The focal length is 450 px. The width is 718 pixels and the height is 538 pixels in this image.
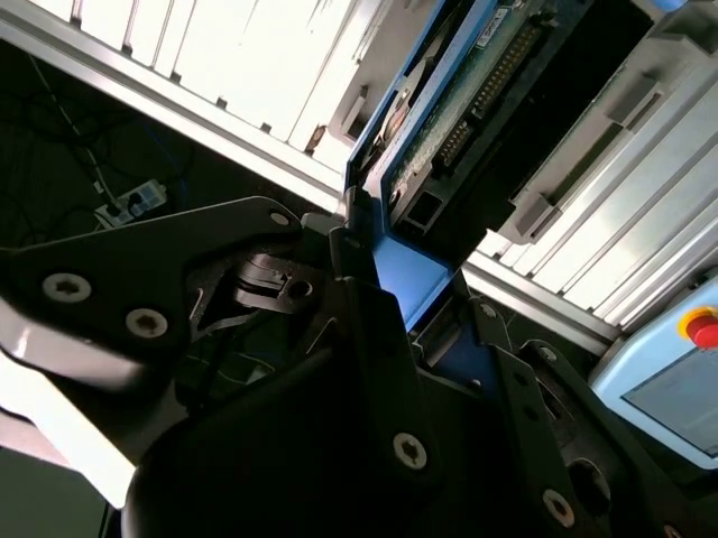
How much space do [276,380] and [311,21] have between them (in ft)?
1.04

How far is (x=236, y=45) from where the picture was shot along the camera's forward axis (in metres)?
0.33

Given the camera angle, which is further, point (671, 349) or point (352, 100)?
point (671, 349)

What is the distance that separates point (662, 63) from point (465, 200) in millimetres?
297

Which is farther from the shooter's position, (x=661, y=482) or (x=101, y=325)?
(x=661, y=482)

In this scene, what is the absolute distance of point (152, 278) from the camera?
0.08 meters

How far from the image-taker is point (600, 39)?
96mm

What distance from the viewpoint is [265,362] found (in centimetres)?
149.2

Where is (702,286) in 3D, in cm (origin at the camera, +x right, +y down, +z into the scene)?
(30.7, 1.8, 39.0)

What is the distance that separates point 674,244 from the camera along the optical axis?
401 mm

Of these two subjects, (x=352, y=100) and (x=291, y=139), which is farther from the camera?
(x=291, y=139)

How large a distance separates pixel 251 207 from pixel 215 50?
285 millimetres

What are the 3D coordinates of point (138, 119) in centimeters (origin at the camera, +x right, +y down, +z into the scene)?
(-58.5, -39.4, 117.6)

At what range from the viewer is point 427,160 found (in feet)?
0.41

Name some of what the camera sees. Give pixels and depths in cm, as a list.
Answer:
- disk (449, 113): 12.6 cm

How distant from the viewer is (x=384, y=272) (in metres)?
0.13

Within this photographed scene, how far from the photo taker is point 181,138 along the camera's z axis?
1199mm

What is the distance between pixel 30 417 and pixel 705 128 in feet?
1.48
